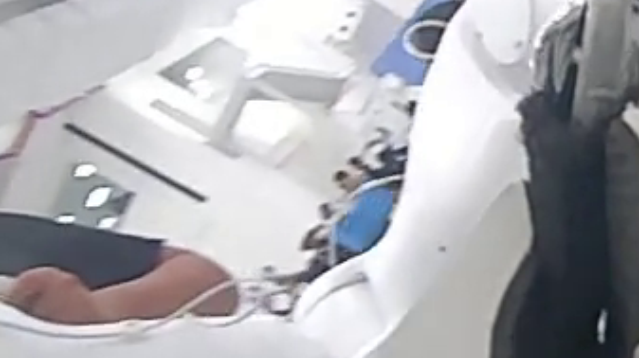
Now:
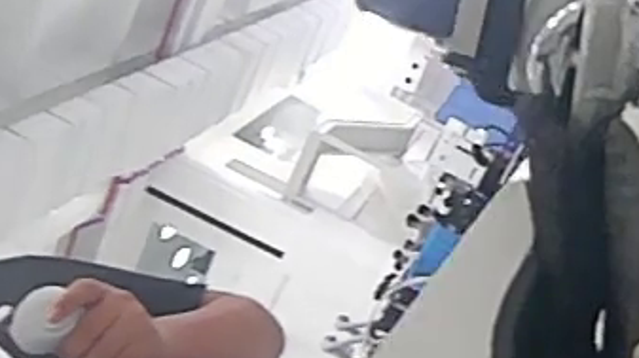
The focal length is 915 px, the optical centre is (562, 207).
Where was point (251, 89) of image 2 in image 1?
[178, 28]
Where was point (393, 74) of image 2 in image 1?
[327, 22]
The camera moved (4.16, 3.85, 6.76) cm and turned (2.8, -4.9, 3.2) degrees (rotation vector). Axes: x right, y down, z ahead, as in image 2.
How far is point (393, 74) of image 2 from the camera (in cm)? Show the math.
Same point in image 1: (327, 22)
Lens distortion: small
With the camera's turn undone = (327, 22) rotated by (-2.8, 4.9, -3.2) degrees = (402, 82)
Shift in x = 402 - 393 = 9 px, too small to triangulate
Estimated depth ≈ 662.9 cm
